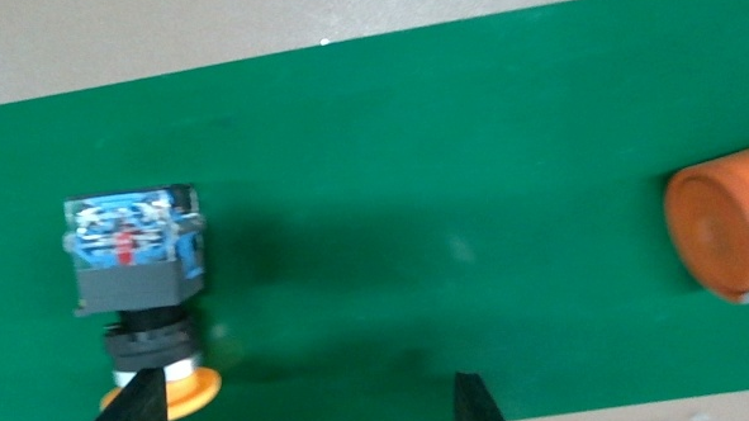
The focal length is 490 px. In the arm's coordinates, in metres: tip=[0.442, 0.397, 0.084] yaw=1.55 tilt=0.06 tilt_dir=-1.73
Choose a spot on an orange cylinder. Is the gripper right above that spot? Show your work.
Orange cylinder: at (707, 194)
Spot straight below the gripper: (320, 360)
Offset right in the image ~ 0.127 m
Offset up in the image ~ 0.062 m
Image right, in the arm's axes = (cos(yaw), sin(yaw)) = (cos(1.55), sin(1.55)) = (0.021, 1.000)
Image up, in the arm's axes = (-sin(yaw), cos(yaw)) = (-1.000, 0.021)
Move = offset right * image right + offset up * image up = 0.127 * (0.021, 1.000) + 0.062 * (-1.000, 0.021) = (-0.059, 0.128) m
New position = tip + move = (0.442, 0.397) + (-0.059, 0.128) = (0.383, 0.525) m
Length of the move = sqrt((-0.059)**2 + 0.128**2) = 0.141 m
Lined up (within 0.02 m)? 0.141 >= 0.02, so no
